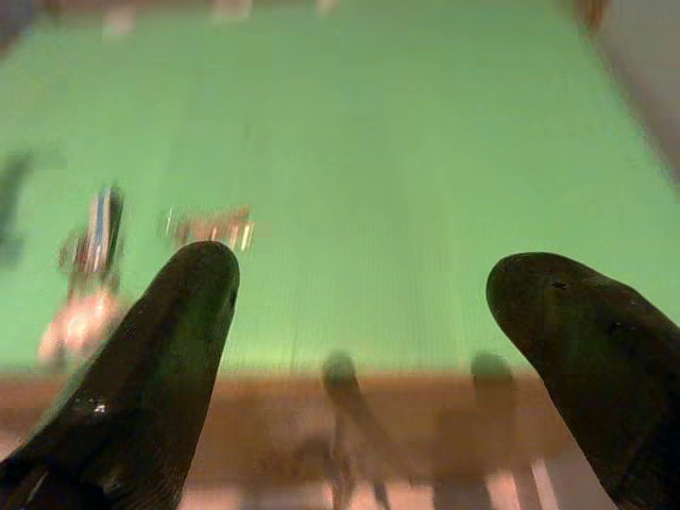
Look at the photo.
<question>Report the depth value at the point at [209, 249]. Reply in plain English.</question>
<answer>The camera sees the point at [209, 249] at a depth of 9.5cm.</answer>
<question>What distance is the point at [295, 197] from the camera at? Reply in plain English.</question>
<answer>From where the picture was taken, the point at [295, 197] is about 28.5cm away.</answer>
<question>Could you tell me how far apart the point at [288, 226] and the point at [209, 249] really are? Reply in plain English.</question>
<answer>The estimated distance from the point at [209, 249] to the point at [288, 226] is 17.5cm.</answer>
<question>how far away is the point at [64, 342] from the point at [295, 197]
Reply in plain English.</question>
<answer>The estimated distance from the point at [64, 342] to the point at [295, 197] is 15.4cm.</answer>
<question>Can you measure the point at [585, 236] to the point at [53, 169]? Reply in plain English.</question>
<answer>In the real scene, the point at [585, 236] and the point at [53, 169] are separated by 37.3cm, point to point.</answer>
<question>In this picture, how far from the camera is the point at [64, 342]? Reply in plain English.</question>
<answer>Along the camera's viewing axis, the point at [64, 342] is 23.0cm out.</answer>
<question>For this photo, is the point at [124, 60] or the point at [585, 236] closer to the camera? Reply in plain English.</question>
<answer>The point at [124, 60] and the point at [585, 236] differ in depth, and the closer of them is the point at [585, 236].</answer>
